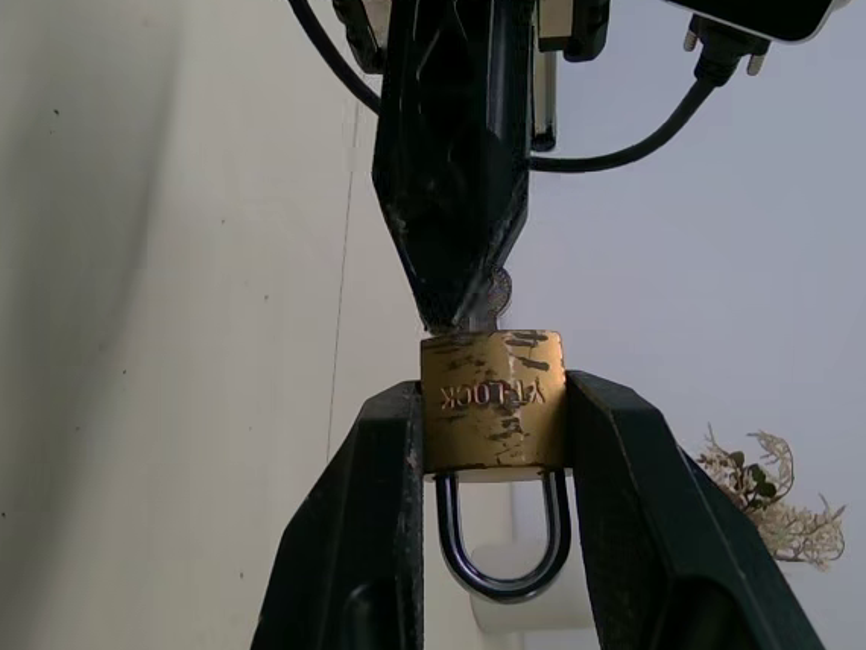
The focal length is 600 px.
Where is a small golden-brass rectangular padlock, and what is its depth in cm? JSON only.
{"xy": [491, 383], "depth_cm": 9.1}
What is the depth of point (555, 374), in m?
0.095
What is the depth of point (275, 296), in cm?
26.3
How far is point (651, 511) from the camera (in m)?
0.063
